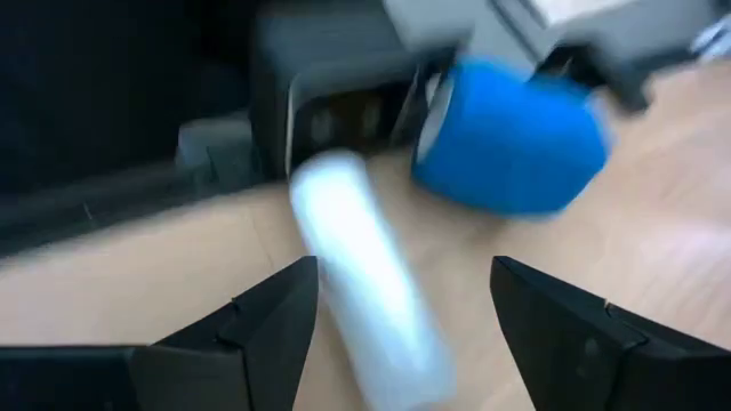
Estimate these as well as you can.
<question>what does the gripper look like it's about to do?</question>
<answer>probably pick something up</answer>
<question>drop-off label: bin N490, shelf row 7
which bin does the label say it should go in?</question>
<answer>it should go in bin N490.</answer>
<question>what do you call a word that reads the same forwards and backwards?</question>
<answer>a palindrome</answer>
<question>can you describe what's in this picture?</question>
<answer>a blurry close-up of two dark gripper fingers over a light wood-look surface, with a white cylindrical object between them, a blue rounded object behind it and some dark equipment at the back.</answer>
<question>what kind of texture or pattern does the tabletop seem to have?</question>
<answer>a smooth, light wood look</answer>
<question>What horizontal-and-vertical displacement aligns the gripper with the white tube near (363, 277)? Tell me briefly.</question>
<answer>Adjust 1.2 cm left and 0.3 cm down.</answer>
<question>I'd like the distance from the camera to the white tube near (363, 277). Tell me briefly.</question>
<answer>Approximately 10.9 cm.</answer>
